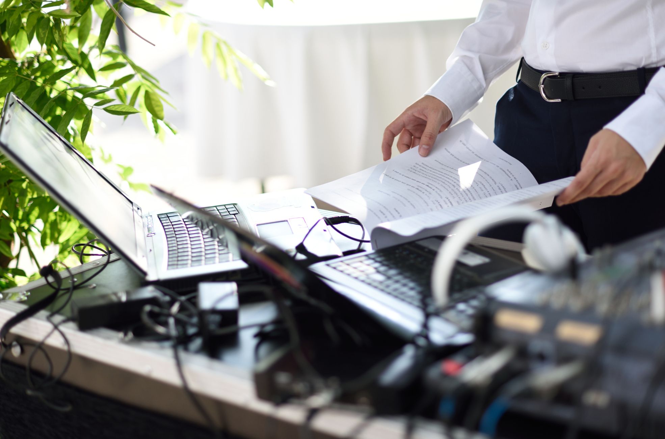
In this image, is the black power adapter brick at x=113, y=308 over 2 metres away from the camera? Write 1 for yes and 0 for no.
0
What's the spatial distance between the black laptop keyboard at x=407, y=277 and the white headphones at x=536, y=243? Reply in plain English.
I'd say 0.240 metres.
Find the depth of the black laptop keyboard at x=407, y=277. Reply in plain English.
Looks like 1.147 metres.
